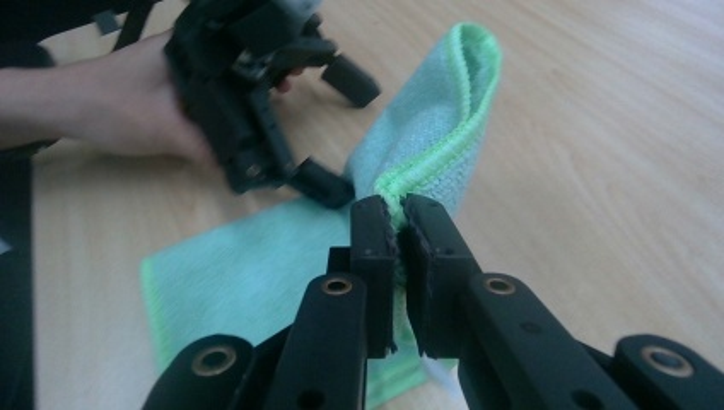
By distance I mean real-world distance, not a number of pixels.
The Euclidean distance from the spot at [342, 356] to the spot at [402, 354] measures 140mm.
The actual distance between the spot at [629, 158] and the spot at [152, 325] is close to 305mm.
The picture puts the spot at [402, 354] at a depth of 182mm.
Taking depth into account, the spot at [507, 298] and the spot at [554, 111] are 245mm apart.
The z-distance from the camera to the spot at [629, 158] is 239mm.
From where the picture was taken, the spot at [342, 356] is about 54mm away.
